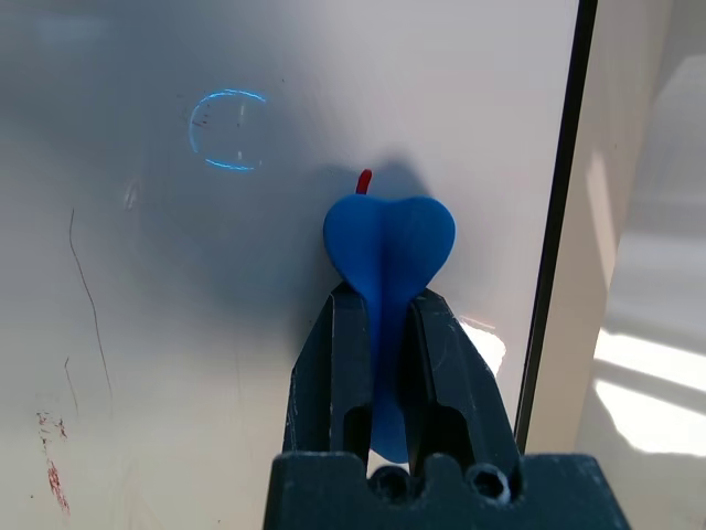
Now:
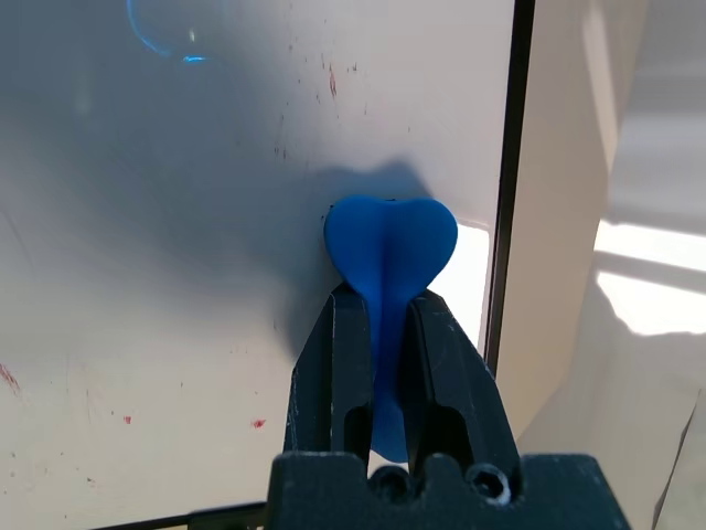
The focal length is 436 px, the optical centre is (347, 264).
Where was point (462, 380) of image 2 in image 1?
on the gripper
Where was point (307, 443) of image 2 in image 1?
on the gripper
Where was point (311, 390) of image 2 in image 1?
on the gripper
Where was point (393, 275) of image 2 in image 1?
moved
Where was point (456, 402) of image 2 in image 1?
on the gripper
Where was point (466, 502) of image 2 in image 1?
on the gripper
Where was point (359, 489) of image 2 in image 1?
on the gripper
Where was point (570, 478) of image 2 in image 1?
on the gripper
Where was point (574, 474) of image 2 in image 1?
on the gripper
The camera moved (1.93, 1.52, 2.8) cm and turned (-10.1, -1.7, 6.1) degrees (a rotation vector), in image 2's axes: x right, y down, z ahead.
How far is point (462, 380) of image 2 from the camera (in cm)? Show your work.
Match in image 1: it moves with the camera, so can't triangulate
Depth by eye ≈ 8.5 cm
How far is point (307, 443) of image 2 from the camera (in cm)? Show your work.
Match in image 1: it moves with the camera, so can't triangulate
Depth by eye ≈ 7.2 cm
